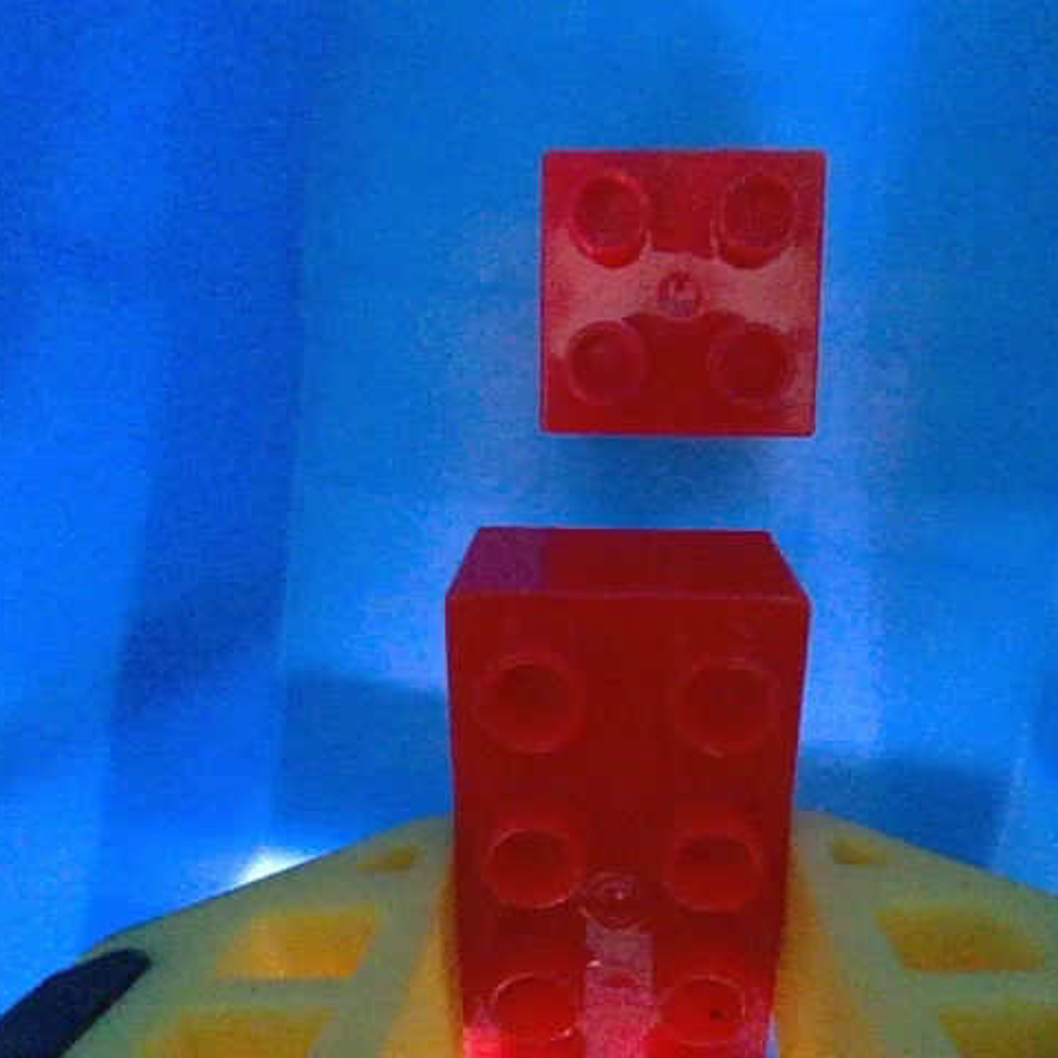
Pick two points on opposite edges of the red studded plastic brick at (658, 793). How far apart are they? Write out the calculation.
Real size ≈ 3.1 cm
Opposite edges: (455, 793), (790, 793)
Apparent size = 790 − 455 = 335 px
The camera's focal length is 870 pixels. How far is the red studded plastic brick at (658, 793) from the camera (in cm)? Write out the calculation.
Distance = focal length × real size ÷ apparent size = 870 × 3.1 ÷ 335 = 8.1 cm
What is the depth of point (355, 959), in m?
0.071
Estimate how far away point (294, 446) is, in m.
0.140
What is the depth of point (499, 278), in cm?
13.5
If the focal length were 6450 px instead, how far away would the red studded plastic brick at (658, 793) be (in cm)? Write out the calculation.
Distance = focal length × real size ÷ apparent size = 6450 × 3.1 ÷ 335 = 59.7 cm
